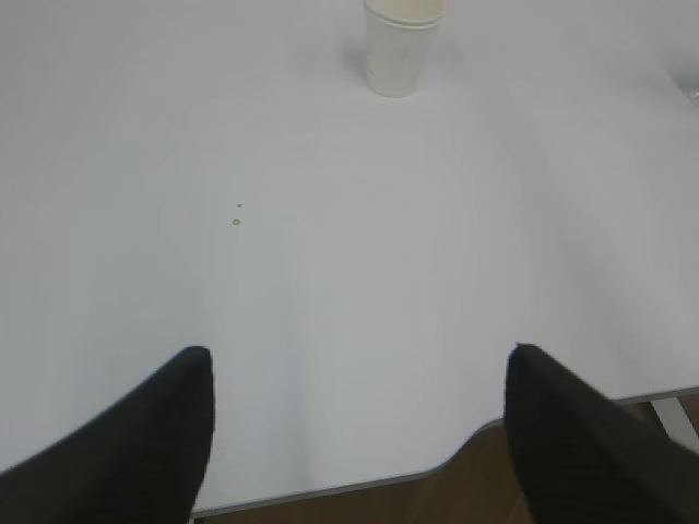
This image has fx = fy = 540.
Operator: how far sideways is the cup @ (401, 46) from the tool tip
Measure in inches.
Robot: Right: 1.7 inches
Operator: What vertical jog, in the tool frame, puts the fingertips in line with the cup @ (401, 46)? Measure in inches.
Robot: Up: 2.6 inches
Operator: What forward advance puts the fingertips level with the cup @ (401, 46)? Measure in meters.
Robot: About 0.430 meters
